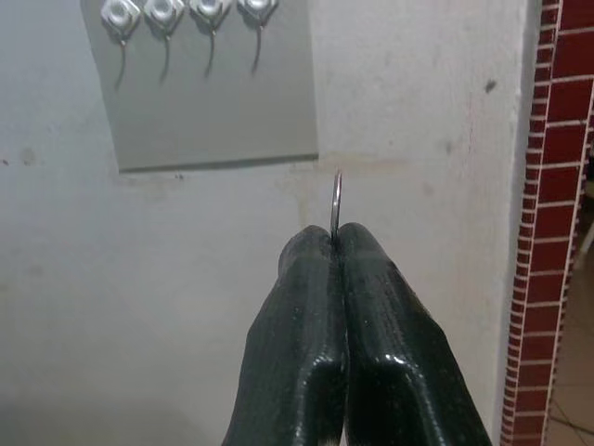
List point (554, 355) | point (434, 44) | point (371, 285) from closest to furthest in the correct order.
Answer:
point (371, 285) < point (434, 44) < point (554, 355)

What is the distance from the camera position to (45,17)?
48.4 centimetres

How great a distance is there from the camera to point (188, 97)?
50.1 centimetres

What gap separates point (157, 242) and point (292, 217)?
8.46 inches

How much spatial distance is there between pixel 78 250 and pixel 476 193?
608 mm

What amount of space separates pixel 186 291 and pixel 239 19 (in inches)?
15.91

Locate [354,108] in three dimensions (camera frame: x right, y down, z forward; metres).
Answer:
(0.075, -0.146, 0.498)

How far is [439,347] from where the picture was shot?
6.1 cm

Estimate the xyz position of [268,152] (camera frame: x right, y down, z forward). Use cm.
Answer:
(-3.9, -9.2, 52.1)

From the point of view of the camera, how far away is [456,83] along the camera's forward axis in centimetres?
48.3

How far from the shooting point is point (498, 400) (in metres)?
0.630

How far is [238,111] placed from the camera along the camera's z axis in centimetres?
50.4

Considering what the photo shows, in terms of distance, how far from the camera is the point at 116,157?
539 mm

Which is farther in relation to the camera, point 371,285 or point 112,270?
point 112,270

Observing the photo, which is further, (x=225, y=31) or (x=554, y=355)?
(x=554, y=355)

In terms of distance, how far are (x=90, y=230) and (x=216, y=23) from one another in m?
0.361

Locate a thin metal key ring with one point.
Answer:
(336, 201)

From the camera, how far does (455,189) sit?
20.66 inches
